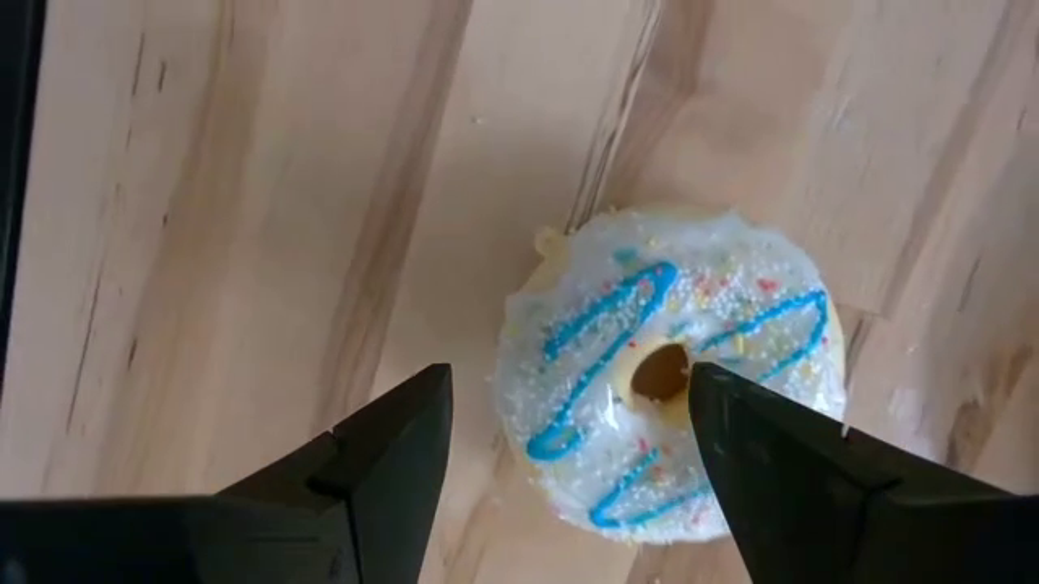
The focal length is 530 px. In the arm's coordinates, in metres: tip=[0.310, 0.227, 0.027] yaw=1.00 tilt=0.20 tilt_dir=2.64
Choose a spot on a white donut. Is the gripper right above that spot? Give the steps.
White donut: at (658, 283)
Where the gripper would land: (577, 380)
Error right in the image ≈ 0.015 m
Error up in the image ≈ 0.021 m
Image right, in the arm's axes = (cos(yaw), sin(yaw)) = (cos(1.00), sin(1.00)) = (0.540, 0.841)
Image up, in the arm's axes = (-sin(yaw), cos(yaw)) = (-0.841, 0.540)
Move = error right × image right + error up × image up = 0.015 × (0.540, 0.841) + 0.021 × (-0.841, 0.540) = (-0.010, 0.024) m
Target = tip + move = (0.310, 0.227) + (-0.010, 0.024) = (0.300, 0.251) m
Length of the move = √((-0.010)² + 0.024²) = 0.026 m
Lined up (within 0.02 m)? 0.026 ≥ 0.02, so no
